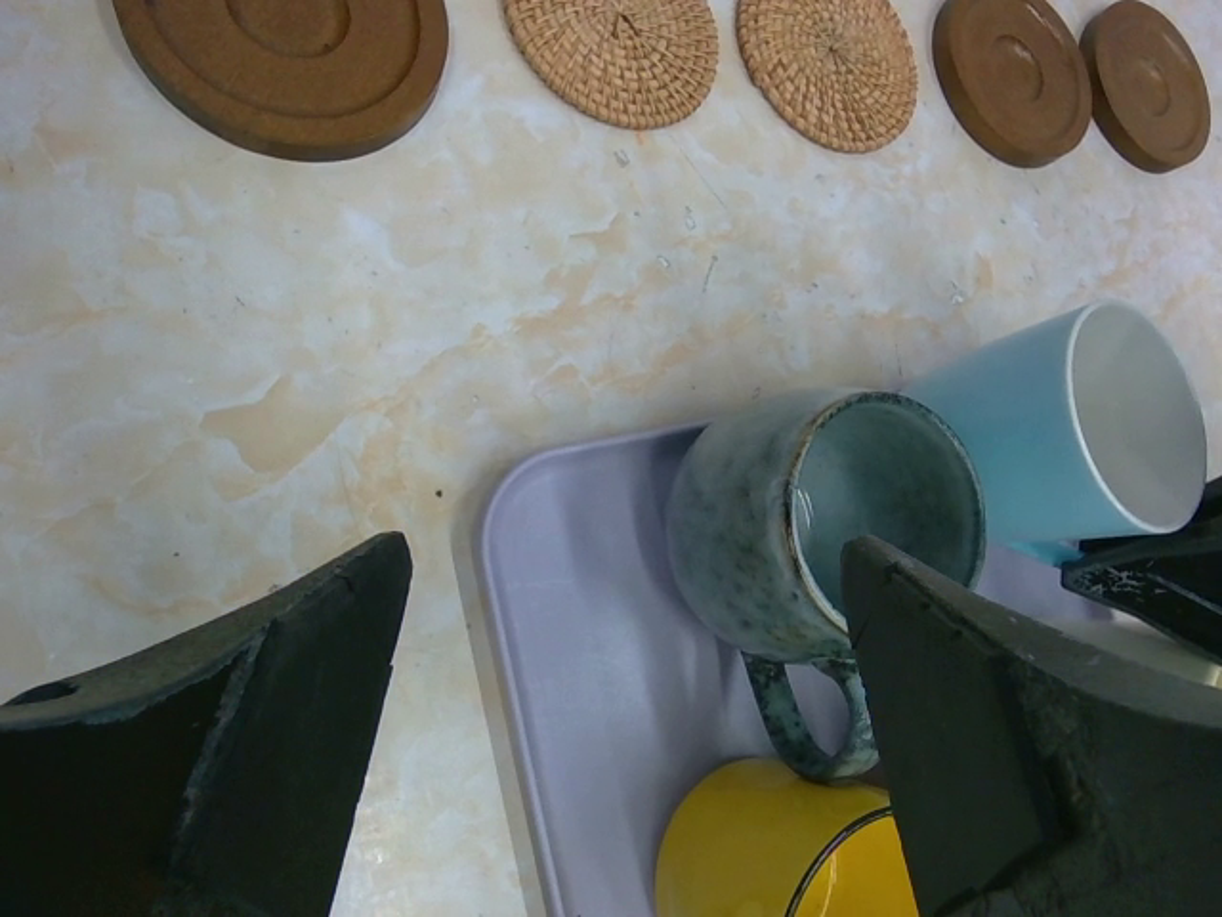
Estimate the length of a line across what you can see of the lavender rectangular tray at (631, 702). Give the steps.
Real size ≈ 14.8 cm
Opposite edges: (584, 446), (660, 839)
Size in the image = √((660 - 584)² + (839 - 446)²) = 400 px
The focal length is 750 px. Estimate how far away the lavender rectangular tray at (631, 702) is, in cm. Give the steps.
Distance from the camera = focal length × real size / size in the image = 750 × 14.8 / 400 = 27.8 cm
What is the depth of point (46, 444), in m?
0.220
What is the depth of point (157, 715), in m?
0.071
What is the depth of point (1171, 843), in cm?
6.1
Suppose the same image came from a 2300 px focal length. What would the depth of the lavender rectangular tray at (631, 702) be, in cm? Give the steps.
Distance from the camera = focal length × real size / size in the image = 2300 × 14.8 / 400 = 85.1 cm
